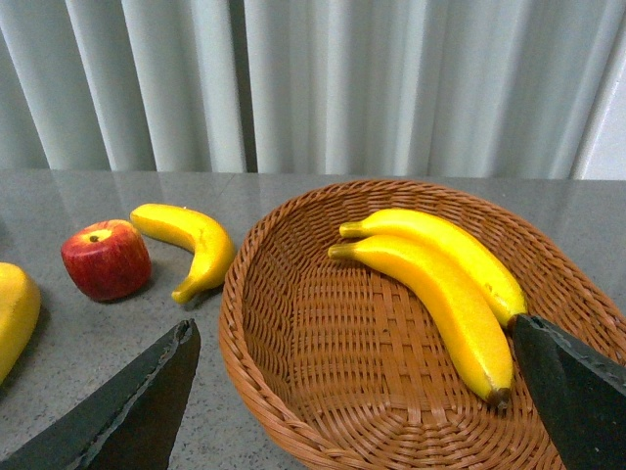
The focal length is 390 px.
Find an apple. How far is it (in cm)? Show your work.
Location: (105, 257)
Edges: (92, 225), (123, 296)
Span in the image = sqrt((123 - 92)^2 + (296 - 225)^2) = 77 px
Real span ≈ 7.1 cm
Distance from the camera = focal length * real span / span in the image = 390 * 7.1 / 77 = 36.0 cm
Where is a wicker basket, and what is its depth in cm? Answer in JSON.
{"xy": [337, 361], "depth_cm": 27.7}
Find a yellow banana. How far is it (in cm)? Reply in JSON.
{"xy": [444, 235], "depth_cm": 36.1}
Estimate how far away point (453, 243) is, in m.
0.351
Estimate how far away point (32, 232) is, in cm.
47.5
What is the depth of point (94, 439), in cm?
6.1
